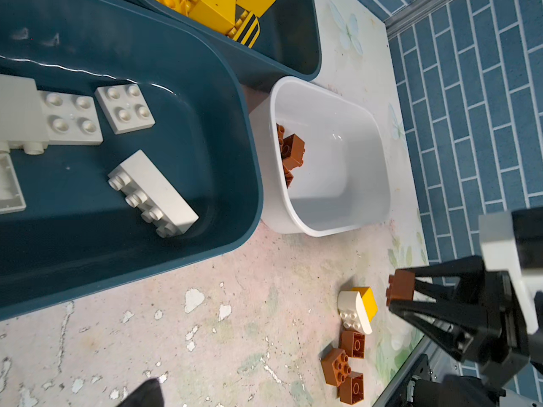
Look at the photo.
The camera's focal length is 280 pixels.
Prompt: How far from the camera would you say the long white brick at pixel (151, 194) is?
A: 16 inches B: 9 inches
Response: B

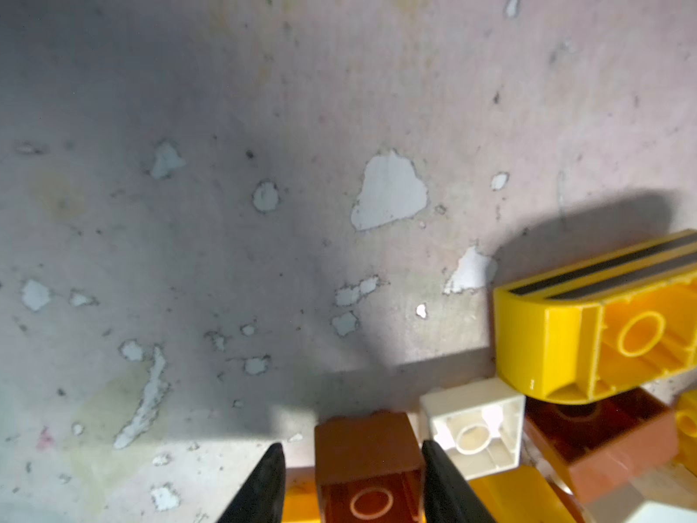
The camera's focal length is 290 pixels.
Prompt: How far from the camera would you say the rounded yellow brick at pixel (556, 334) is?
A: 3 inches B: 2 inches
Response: A

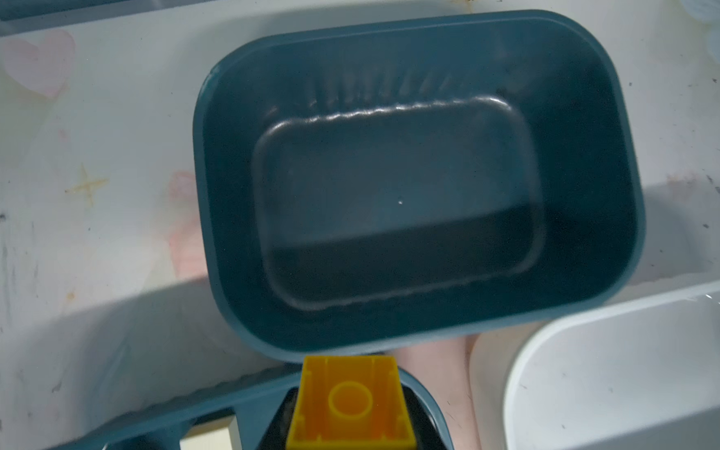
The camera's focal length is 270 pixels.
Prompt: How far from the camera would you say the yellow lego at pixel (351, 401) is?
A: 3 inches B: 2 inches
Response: A

